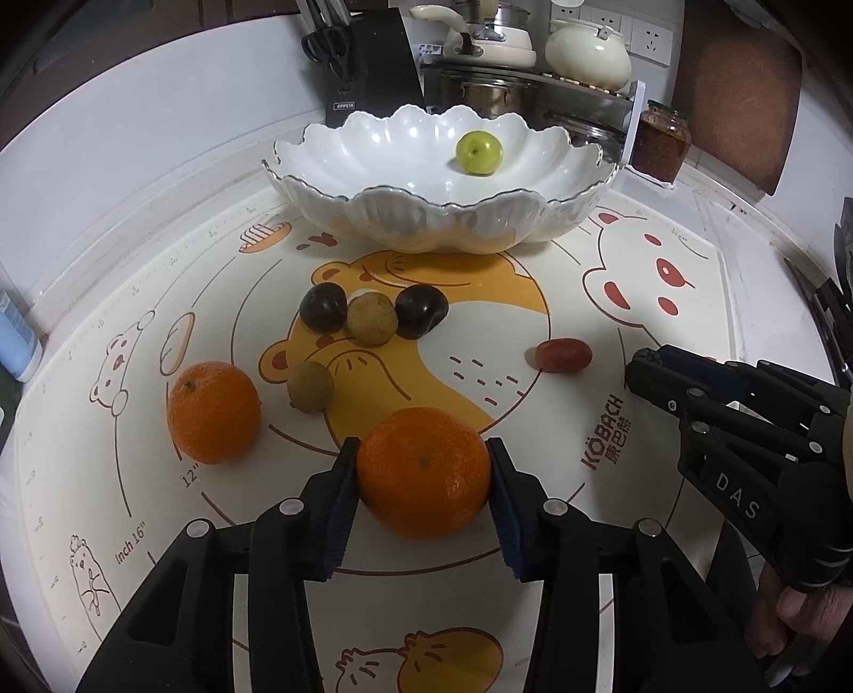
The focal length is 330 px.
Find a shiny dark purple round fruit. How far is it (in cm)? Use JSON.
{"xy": [421, 306], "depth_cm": 16.1}
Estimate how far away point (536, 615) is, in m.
0.092
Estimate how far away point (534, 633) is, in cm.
8.8
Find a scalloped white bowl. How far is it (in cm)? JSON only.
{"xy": [410, 164], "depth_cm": 30.8}
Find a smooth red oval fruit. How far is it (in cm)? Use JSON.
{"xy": [555, 354], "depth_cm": 15.3}
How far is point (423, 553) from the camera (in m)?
0.111
